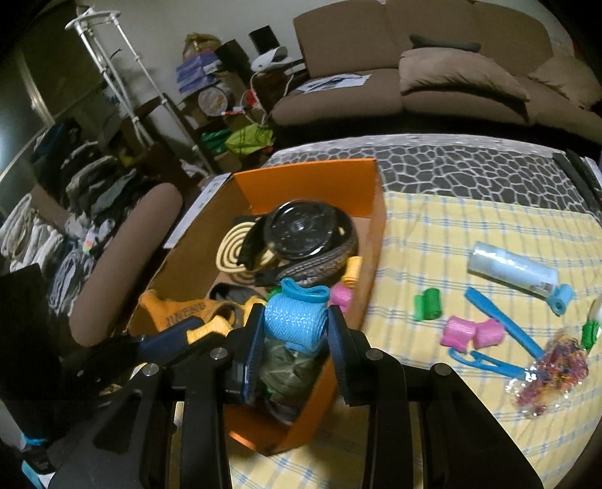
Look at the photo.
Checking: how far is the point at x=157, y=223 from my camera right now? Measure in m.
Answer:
0.734 meters
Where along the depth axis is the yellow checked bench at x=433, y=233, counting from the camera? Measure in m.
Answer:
0.254 meters
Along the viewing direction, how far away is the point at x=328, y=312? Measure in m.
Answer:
0.111 meters
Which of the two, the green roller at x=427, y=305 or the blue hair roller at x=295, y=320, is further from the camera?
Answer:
the green roller
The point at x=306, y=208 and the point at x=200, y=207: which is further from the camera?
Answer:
the point at x=200, y=207
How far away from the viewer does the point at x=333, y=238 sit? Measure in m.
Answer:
0.235 meters
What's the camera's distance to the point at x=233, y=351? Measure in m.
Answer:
0.079 meters
